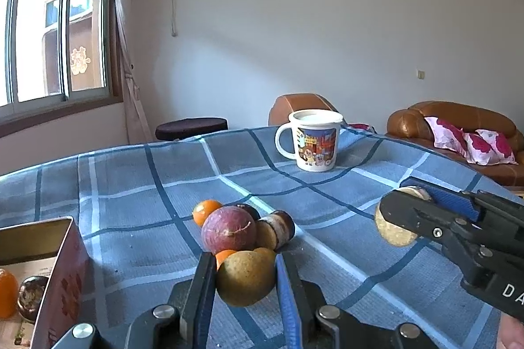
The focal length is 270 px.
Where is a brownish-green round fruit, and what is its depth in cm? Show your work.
Location: (246, 276)
Edge pixels: (233, 253), (257, 301)
Apparent size = sqrt((257 - 233)^2 + (301 - 253)^2) = 54 px
Real size: about 2.3 cm
Distance from the camera = focal length * real size / apparent size = 270 * 2.3 / 54 = 11.5 cm
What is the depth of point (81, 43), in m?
1.68
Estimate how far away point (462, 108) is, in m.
2.08
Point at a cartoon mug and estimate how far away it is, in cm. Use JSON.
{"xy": [315, 128], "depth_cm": 43.4}
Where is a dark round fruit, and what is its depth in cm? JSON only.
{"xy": [31, 293], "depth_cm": 15.4}
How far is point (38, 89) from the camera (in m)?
1.27
